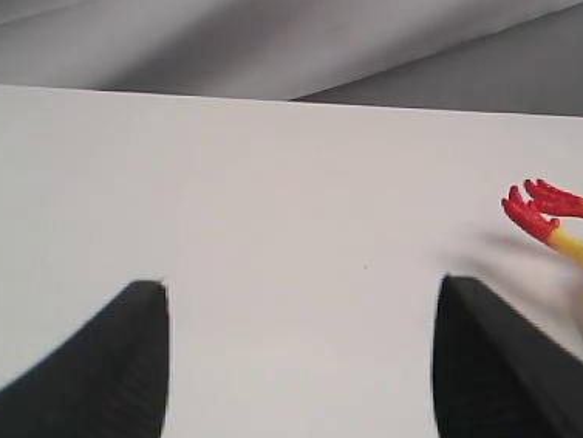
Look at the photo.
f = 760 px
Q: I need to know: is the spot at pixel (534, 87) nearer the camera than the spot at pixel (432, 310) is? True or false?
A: false
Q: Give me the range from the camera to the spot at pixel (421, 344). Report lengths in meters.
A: 0.407 m.
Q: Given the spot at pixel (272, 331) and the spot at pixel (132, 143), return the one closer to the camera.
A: The nearer one is the spot at pixel (272, 331).
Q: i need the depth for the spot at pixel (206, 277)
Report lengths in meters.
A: About 0.445 m.
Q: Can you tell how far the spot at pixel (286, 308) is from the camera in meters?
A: The spot at pixel (286, 308) sits about 0.425 m away.
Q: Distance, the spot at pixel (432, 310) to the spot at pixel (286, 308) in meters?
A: About 0.081 m apart.
